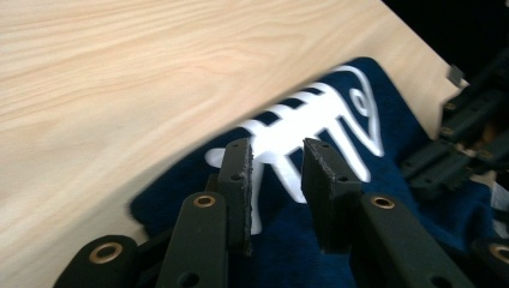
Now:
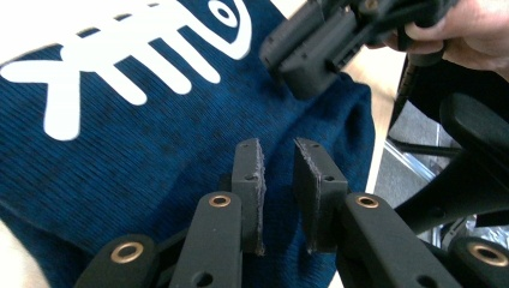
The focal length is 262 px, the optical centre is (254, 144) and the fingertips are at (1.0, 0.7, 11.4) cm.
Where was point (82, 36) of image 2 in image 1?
[266, 123]
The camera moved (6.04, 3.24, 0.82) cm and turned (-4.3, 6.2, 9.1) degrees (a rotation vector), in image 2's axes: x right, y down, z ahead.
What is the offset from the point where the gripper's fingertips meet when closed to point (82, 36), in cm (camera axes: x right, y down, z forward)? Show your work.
Same point in image 1: (266, 123)
Lens distortion: small
With the camera's turn undone = (266, 123) rotated by (4.3, -6.2, -9.1) degrees = (233, 104)
Shift in x = 233 - 82 = 151 px
Pixels from centre = 233 - 254 = -21 px
Depth = (focal length * move right - pixels from centre * move ahead) / shift = (262 * 6.04 - (-21) * 0.82) / 151 = (1582.48 - (-17.22)) / 151 = 1599.7 / 151 = 10.6 cm
Right of the camera = (x - centre x) * depth / focal length = (82 - 254) * 10.6 / 262 = -7.0 cm
Down from the camera = (y - centre y) * depth / focal length = (36 - 144) * 10.6 / 262 = -4.4 cm
Offset = (right, down, depth) - fingertips = (-7.0, -4.4, 10.6) - (1.0, 0.7, 11.4) = (-8.0, -5.1, -0.8) cm
If I closed now, would that point be between the fingertips? no
